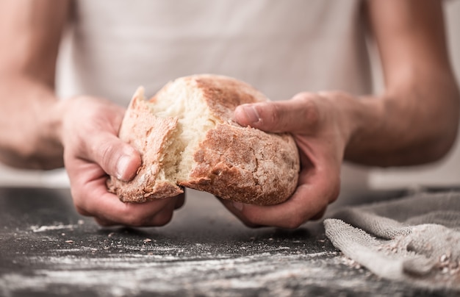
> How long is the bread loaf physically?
About 145 mm.
